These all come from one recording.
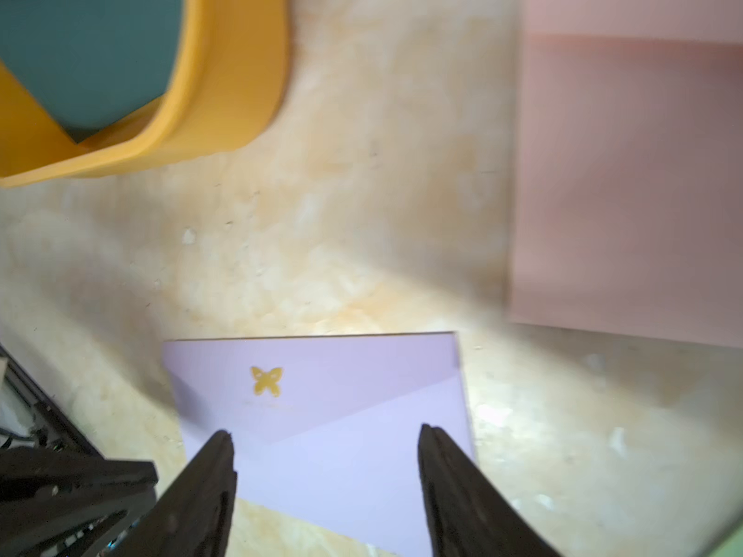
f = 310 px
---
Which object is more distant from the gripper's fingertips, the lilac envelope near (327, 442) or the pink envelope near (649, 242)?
the pink envelope
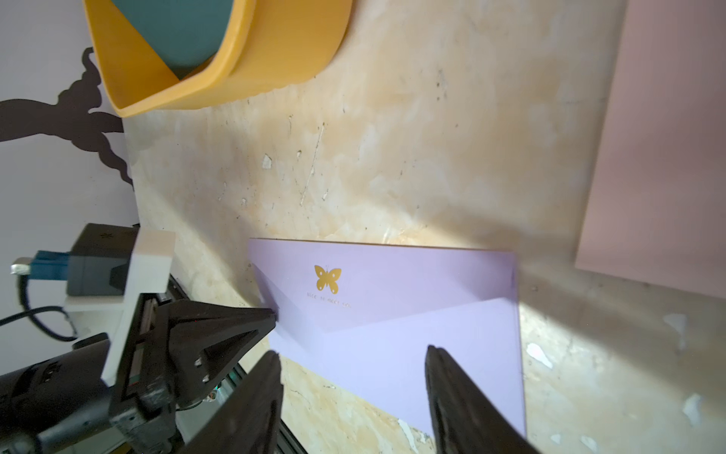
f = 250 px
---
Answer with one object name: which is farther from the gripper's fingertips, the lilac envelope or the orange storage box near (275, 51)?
the orange storage box
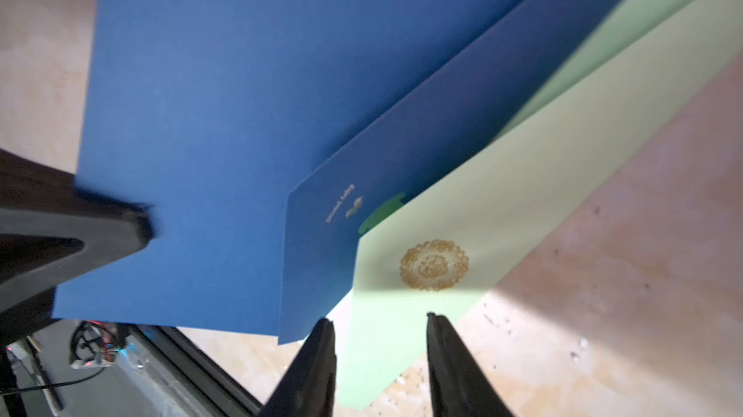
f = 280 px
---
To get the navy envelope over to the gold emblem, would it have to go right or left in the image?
right
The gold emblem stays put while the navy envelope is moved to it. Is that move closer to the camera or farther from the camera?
farther
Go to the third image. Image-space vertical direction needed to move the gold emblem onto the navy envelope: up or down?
up
